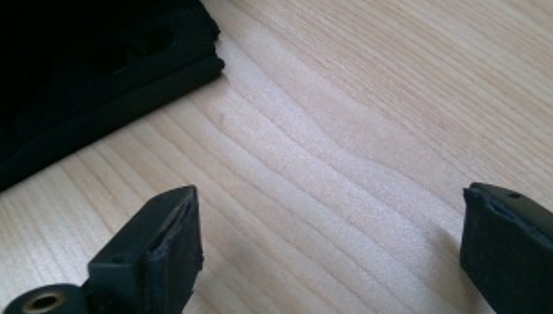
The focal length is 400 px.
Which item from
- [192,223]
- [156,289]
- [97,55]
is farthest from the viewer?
[97,55]

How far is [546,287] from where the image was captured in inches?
2.42

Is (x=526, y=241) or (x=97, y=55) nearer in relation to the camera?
(x=526, y=241)

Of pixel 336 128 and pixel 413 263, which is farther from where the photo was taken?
pixel 336 128

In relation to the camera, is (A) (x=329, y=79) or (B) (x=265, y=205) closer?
(B) (x=265, y=205)

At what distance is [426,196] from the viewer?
0.114m

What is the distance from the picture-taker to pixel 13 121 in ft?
0.420

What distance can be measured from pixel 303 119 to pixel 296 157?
0.015 metres

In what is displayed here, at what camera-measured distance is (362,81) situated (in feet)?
0.453

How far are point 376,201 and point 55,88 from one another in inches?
4.23

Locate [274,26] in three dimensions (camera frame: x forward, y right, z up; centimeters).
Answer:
(15.5, 0.0, 5.0)

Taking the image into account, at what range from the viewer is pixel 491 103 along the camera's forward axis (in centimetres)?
12.9

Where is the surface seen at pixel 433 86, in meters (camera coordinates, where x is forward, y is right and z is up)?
(0.135, 0.054, 0.024)

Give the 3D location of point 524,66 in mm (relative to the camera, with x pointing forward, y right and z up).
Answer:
(136, 87, 32)

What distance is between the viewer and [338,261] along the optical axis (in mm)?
106

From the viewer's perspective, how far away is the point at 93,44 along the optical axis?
0.141 meters

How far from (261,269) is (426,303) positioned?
44 mm

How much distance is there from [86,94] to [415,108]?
0.348 ft

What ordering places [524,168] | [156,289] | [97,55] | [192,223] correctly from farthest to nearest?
[97,55] > [524,168] > [192,223] > [156,289]

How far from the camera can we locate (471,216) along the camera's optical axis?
8.4 cm

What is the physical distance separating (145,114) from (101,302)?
0.278 ft

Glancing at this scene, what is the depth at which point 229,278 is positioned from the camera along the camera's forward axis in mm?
106

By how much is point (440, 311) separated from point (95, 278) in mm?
81
